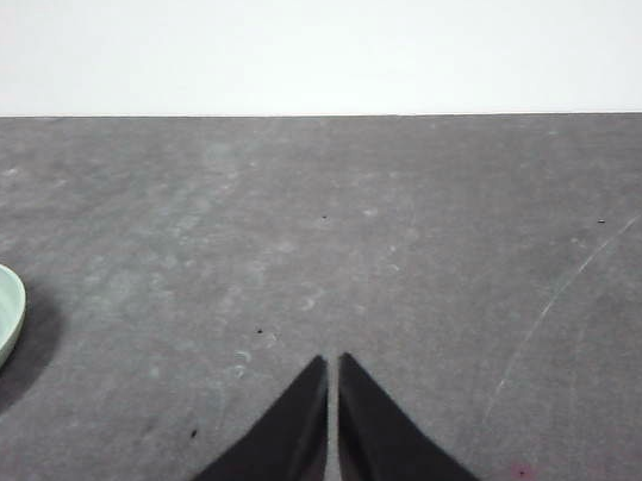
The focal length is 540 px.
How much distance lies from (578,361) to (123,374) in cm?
26.3

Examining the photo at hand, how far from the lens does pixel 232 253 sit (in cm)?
43.3

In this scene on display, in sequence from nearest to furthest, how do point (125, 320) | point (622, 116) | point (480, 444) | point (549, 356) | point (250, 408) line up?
point (480, 444) → point (250, 408) → point (549, 356) → point (125, 320) → point (622, 116)

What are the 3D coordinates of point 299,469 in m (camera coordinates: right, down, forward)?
(-0.003, 0.035, 0.082)

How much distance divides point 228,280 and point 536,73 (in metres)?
0.491

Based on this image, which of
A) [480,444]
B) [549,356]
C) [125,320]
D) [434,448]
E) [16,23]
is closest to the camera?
[434,448]

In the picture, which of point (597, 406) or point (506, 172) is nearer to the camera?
point (597, 406)

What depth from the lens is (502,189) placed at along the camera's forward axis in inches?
19.90

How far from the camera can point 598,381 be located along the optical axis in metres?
0.292

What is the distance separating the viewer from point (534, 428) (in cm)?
26.8

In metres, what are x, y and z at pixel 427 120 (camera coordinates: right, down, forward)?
(0.137, -0.155, 0.692)

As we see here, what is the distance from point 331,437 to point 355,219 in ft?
0.771

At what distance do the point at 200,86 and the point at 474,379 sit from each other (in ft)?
1.864

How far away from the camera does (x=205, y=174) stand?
1.888 feet

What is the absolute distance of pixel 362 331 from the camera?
13.36 inches

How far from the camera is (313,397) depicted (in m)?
0.099

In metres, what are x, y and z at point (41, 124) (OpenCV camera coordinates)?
(-0.392, -0.163, 0.765)

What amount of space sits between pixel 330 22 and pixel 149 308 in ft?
1.474

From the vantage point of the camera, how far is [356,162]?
58.4cm

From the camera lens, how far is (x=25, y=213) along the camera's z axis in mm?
515

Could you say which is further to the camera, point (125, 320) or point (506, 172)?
point (506, 172)

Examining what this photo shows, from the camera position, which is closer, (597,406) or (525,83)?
(597,406)

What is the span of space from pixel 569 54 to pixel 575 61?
0.012m
